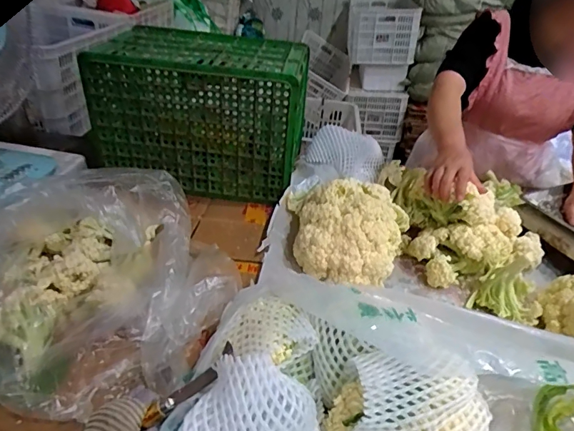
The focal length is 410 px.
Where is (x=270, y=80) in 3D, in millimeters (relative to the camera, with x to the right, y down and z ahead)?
(-37, -296, 905)

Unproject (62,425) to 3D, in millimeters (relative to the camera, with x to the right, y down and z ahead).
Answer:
(-311, 292, 570)

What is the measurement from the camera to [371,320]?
1.683 feet

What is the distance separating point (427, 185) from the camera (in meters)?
0.915

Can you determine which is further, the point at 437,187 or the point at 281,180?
the point at 281,180

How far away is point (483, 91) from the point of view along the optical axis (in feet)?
3.780

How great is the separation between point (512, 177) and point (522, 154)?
72 mm

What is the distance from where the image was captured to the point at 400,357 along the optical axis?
48.9 centimetres

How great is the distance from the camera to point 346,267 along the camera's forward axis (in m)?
0.782

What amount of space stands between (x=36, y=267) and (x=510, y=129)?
3.997 ft

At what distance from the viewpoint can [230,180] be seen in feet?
3.562

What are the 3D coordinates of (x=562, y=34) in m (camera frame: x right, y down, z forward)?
(0.721, -0.474, 1.077)

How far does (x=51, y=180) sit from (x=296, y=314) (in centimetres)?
53.0

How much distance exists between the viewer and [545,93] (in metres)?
1.124

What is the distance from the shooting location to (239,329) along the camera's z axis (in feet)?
1.838

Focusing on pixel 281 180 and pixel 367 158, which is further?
pixel 367 158

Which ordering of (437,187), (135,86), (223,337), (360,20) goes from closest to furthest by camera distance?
(223,337)
(437,187)
(135,86)
(360,20)

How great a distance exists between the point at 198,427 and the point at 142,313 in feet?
0.856

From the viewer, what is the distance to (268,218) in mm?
1006

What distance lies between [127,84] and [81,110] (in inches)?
31.39

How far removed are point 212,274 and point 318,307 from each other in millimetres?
186

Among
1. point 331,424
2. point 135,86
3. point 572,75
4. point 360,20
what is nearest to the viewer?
point 331,424

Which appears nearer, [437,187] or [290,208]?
[437,187]
